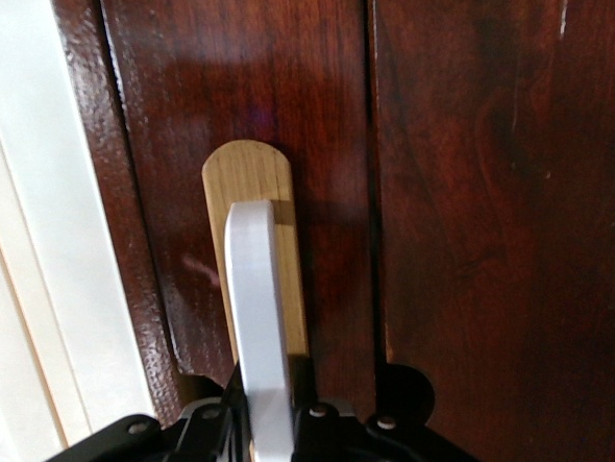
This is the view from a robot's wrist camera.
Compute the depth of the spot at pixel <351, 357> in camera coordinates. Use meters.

about 0.158 metres

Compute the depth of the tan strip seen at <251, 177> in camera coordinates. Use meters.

about 0.132 metres

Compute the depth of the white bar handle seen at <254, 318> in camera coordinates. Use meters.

about 0.118 metres

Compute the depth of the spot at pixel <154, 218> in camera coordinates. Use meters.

about 0.140 metres

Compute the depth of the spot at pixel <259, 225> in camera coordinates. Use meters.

about 0.120 metres

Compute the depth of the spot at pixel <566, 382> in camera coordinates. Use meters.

about 0.167 metres

